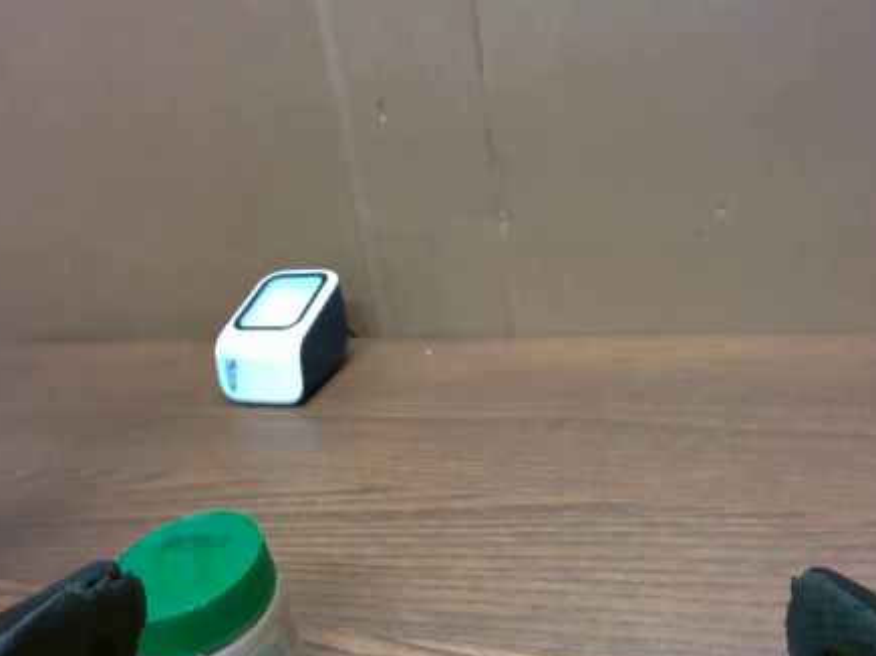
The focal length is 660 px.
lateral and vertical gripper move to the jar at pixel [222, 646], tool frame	left 10 centimetres, down 14 centimetres
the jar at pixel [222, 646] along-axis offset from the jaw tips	11 centimetres
